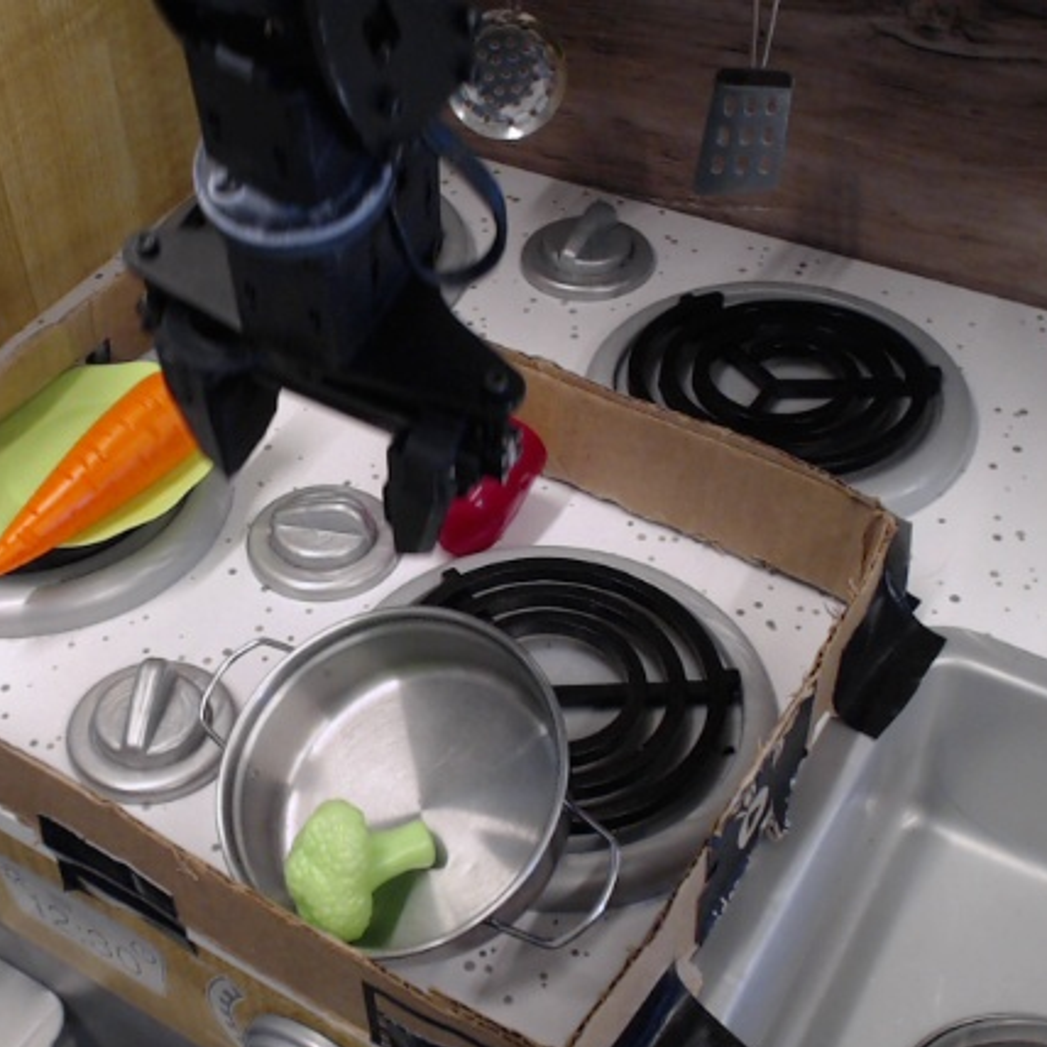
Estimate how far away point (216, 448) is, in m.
0.382
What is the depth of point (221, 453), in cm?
38.3
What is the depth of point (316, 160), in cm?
27.5
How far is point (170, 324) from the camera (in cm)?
35.3
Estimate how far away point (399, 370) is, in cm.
32.3
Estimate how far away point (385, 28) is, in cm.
26.1
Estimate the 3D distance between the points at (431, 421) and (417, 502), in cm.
2.2
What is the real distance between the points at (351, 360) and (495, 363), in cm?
3.1
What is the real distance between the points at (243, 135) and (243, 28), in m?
0.021
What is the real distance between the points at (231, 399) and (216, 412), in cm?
0.6
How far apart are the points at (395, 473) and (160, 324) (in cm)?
6.7
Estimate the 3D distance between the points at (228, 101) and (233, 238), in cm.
2.7
